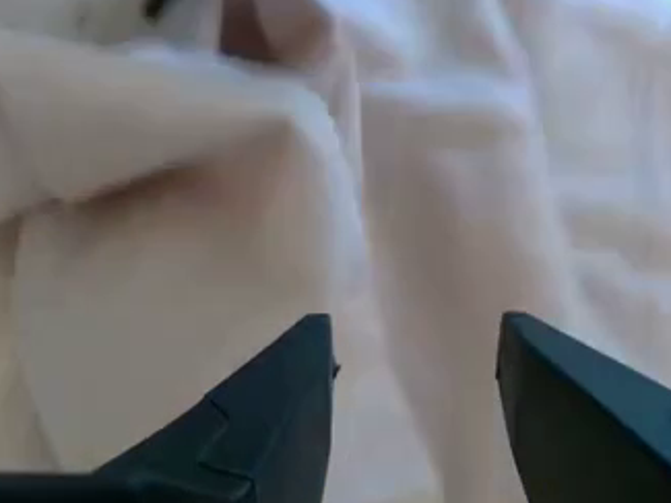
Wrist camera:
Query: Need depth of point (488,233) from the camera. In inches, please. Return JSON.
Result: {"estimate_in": 8.7}
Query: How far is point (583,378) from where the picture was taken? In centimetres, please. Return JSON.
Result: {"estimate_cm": 7.9}
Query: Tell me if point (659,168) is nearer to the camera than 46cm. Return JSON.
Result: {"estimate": true}
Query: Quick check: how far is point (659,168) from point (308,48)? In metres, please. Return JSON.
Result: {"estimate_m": 0.144}
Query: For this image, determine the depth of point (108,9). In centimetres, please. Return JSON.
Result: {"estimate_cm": 22.9}
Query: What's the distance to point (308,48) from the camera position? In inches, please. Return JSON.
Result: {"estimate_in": 8.8}
